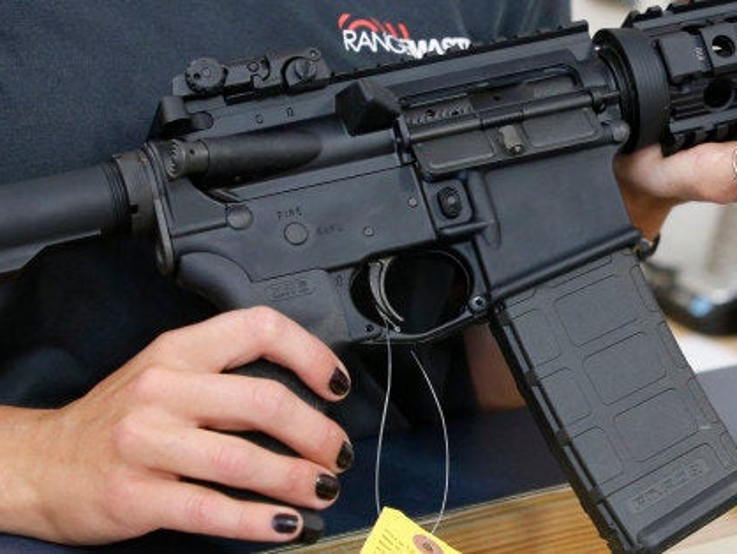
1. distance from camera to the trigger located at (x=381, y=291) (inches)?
24.2
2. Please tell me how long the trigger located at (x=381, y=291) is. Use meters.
0.026
